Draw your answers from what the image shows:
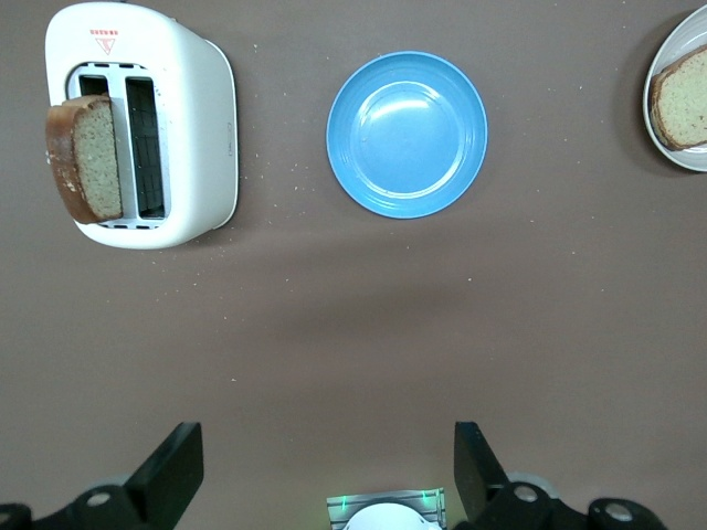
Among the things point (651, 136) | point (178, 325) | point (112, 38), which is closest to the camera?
point (112, 38)

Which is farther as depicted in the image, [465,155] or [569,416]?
[569,416]

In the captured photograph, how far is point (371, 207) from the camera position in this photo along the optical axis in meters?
0.552

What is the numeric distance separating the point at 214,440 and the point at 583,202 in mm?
651

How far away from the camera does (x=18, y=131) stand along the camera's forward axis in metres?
0.548

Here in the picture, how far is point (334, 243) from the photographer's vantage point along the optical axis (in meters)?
0.588

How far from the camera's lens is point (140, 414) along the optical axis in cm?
66.4

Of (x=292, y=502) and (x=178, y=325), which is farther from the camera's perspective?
(x=292, y=502)

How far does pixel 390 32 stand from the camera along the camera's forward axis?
51.6cm

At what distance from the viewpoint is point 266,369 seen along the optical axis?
2.105 ft

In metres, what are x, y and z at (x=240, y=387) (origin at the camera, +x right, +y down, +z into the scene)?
(-0.178, 0.178, 0.650)

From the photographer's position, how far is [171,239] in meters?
0.423

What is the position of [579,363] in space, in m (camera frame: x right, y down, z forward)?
(0.333, 0.141, 0.639)

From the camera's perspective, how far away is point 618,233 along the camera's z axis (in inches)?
23.00

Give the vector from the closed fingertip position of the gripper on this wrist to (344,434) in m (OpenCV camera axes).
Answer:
(-0.010, 0.197, 0.509)

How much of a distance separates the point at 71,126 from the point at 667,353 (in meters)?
0.789

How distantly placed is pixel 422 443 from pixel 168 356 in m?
0.414

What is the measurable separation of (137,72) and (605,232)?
590 millimetres

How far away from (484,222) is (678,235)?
0.272 m

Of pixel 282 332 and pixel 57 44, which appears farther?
pixel 282 332

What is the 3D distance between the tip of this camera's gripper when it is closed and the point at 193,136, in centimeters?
33.9

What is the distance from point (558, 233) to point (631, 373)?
0.257 m

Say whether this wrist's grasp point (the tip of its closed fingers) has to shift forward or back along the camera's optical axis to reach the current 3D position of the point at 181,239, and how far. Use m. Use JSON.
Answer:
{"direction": "forward", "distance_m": 0.266}

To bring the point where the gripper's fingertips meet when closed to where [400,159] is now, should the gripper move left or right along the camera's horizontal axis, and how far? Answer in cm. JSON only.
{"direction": "right", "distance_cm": 6.6}

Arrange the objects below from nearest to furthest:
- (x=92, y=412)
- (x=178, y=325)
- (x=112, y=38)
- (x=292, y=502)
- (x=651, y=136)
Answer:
(x=112, y=38)
(x=651, y=136)
(x=178, y=325)
(x=92, y=412)
(x=292, y=502)

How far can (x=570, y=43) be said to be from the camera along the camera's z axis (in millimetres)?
519

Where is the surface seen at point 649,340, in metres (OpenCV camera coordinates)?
(0.432, 0.105, 0.628)
